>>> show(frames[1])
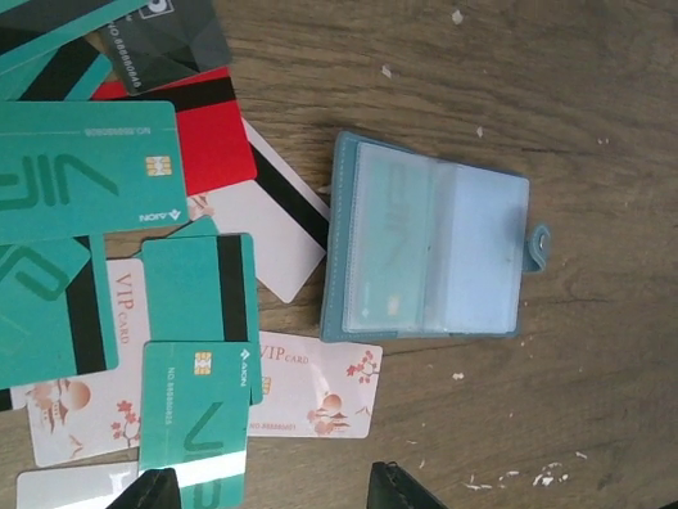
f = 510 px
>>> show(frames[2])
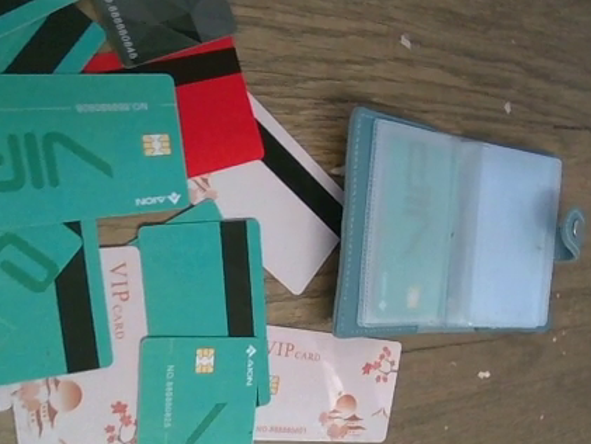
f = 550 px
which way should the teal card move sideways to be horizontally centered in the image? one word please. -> Right
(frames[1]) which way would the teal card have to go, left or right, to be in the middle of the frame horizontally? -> Right
